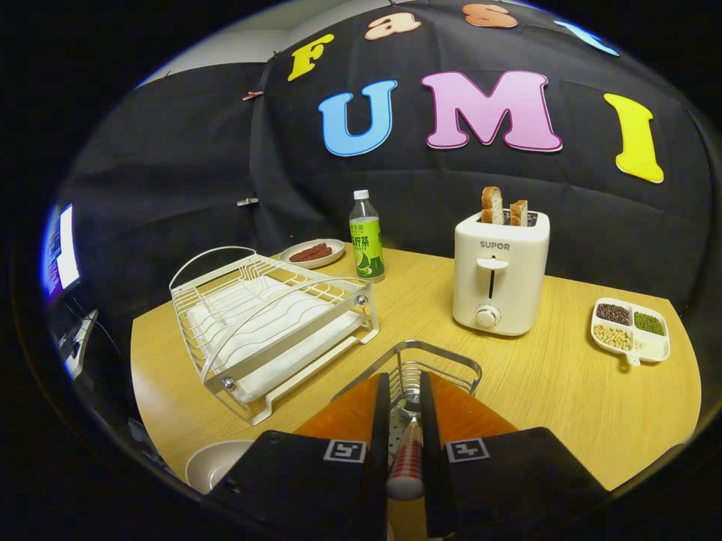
### Estimate the camera's range to the desk at pixel (x=567, y=391). [cm] Number only.
16.5

### Determine whether the surface at (x=298, y=108) is positioned at a distance of less than 200 centimeters from the camera.
yes

### camera distance: the surface at (x=435, y=284) less than the surface at (x=547, y=381)?
no

### In the actual world, the surface at (x=252, y=226) is how far from the desk at pixel (x=567, y=391), in cm? Number only.
123.4

### If I'm looking through this camera, how far away is the surface at (x=292, y=400), in cm? Number only.
24.7

### camera to the surface at (x=404, y=228) longer than camera to the surface at (x=252, y=226)?
no

### The surface at (x=247, y=127) from the surface at (x=435, y=284), distance, in cm? Number only.
116.2

### The surface at (x=247, y=127) is how far from the camera, in cm? Number only.
88.6

